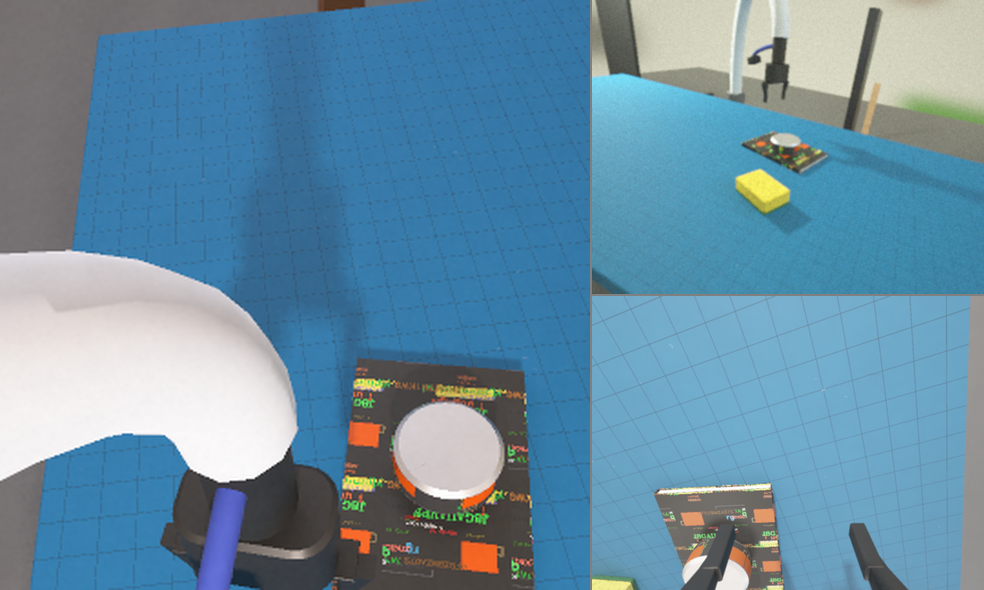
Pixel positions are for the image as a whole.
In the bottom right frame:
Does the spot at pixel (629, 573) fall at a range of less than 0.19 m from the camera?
Nope
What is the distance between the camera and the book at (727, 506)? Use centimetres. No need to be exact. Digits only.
24
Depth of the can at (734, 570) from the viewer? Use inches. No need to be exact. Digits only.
9
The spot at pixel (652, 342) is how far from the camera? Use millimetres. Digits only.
185
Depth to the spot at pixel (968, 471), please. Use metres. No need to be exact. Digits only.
1.11
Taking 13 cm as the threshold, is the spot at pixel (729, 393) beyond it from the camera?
Yep
